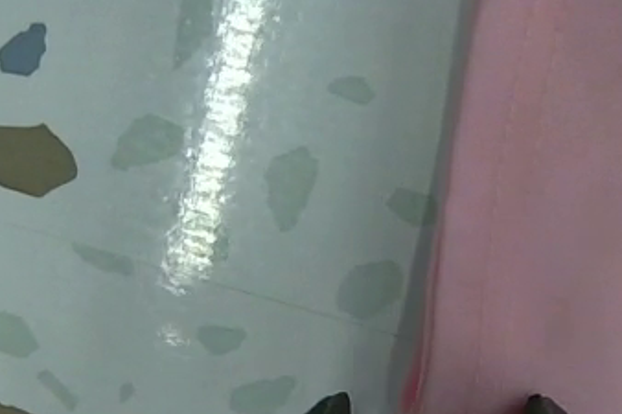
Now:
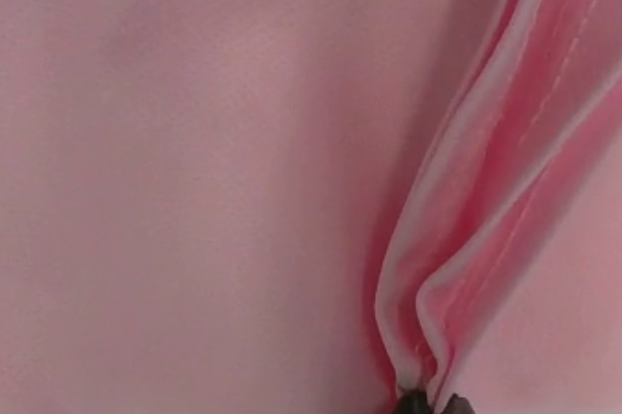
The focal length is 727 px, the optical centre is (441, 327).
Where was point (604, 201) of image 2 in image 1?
out of view
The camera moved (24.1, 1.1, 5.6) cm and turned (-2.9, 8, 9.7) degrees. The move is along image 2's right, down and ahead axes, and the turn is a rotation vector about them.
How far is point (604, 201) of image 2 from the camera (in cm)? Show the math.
In image 1: out of view, so can't triangulate
Depth by eye ≈ 16.3 cm
